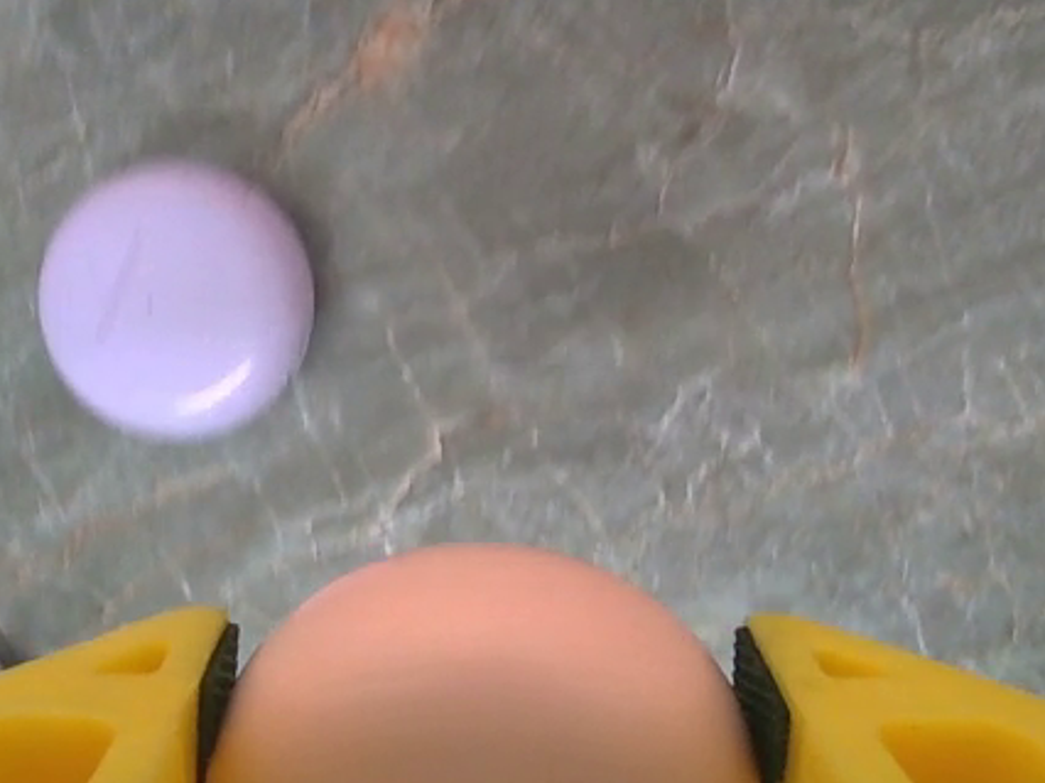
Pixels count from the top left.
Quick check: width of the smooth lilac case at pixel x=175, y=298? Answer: roughly 4.9 centimetres
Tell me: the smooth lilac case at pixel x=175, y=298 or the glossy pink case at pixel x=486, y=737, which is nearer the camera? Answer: the glossy pink case
